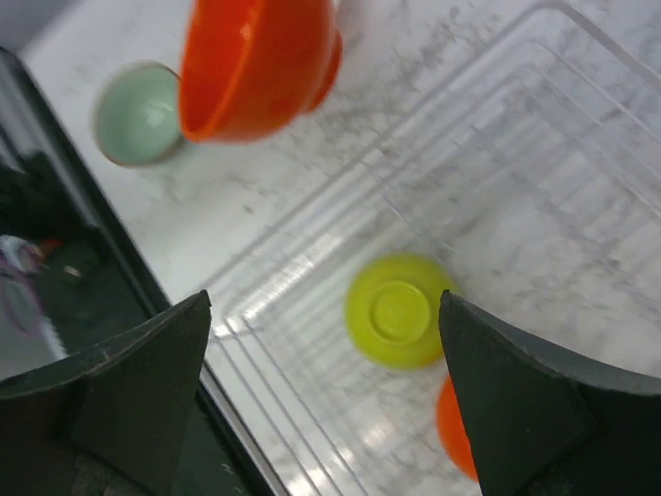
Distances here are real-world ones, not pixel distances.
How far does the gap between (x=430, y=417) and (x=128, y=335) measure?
0.347 meters

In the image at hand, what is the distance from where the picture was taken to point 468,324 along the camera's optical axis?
0.121m

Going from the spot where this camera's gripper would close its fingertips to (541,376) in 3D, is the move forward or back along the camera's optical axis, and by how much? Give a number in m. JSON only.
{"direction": "back", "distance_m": 0.069}

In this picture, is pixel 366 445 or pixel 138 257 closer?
pixel 366 445

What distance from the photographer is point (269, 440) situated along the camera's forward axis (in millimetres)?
419

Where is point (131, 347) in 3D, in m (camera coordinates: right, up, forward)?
(-0.047, -0.024, 0.097)

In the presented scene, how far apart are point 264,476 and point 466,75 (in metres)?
0.470

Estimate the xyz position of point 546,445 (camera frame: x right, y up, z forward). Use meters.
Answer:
(0.043, -0.039, 0.078)

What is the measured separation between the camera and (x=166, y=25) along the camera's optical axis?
0.525m

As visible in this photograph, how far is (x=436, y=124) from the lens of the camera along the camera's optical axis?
42.5 cm

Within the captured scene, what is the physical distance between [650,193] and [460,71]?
0.713 ft

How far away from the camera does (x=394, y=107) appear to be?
43.9 cm

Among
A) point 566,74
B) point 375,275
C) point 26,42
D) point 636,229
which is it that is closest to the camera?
point 375,275

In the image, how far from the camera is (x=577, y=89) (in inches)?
15.68

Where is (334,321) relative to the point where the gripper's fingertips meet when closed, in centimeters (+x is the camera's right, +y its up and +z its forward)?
(0.8, -5.5, 27.2)

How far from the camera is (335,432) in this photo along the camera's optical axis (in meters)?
0.405

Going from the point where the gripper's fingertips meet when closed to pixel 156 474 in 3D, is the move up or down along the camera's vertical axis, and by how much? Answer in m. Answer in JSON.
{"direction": "down", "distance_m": 0.038}

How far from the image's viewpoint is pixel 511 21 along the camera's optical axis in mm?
423

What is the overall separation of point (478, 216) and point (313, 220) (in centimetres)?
17.1

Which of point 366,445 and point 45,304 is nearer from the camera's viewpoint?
point 366,445

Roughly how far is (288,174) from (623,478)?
0.422 meters

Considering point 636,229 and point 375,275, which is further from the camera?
point 636,229

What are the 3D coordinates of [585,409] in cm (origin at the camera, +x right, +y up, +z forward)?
(4.3, -2.7, 6.6)

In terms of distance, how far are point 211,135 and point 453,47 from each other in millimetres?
360

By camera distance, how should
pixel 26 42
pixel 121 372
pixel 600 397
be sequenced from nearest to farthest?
1. pixel 600 397
2. pixel 121 372
3. pixel 26 42

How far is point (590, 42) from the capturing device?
40.2 cm

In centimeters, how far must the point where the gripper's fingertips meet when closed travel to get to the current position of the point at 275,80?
9.1
